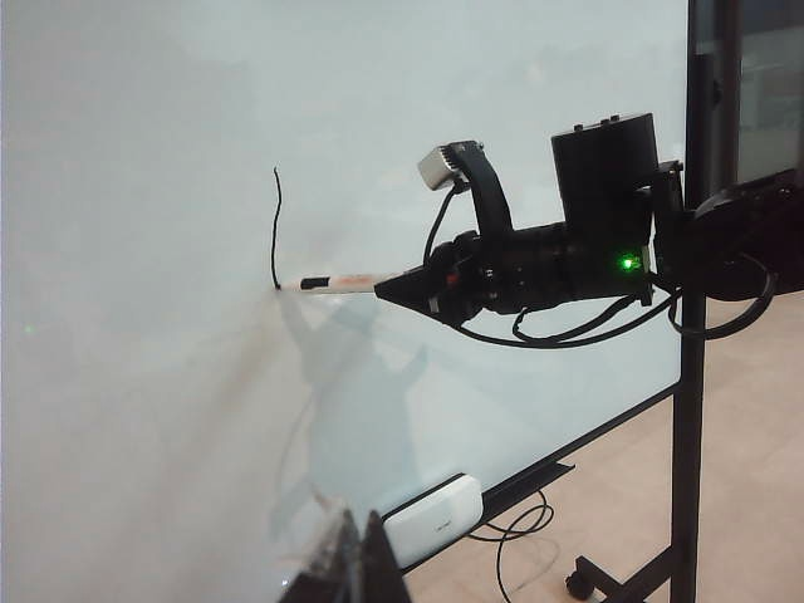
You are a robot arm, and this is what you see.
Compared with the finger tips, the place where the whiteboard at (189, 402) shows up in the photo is higher.
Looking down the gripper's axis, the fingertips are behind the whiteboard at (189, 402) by 322 millimeters.
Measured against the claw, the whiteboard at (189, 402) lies left.
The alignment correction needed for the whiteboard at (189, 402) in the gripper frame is 186 millimeters left and 234 millimeters down.
